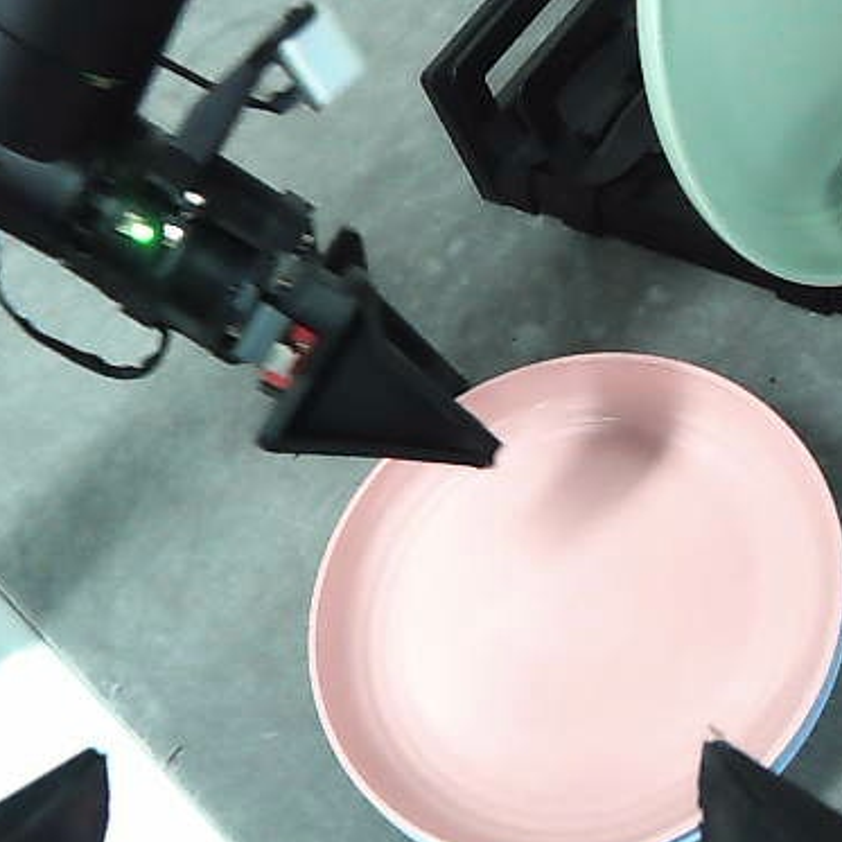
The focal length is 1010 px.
Q: Relative move from jaws to the rack seen at 545,98? No need to be exact.
A: 64 mm to the right, 89 mm up, 401 mm forward
Q: Relative to the gripper's current aim, how far over and up or down is the green plate seen at 793,111? No need to be exact.
A: 139 mm to the right, 81 mm up
Q: How far must you still advance to be level with the pink plate seen at 590,630? No need to be exact.
A: 240 mm
Q: What is the remaining forward travel for the fingers to reach the green plate seen at 793,111? No need to be exact.
A: 291 mm
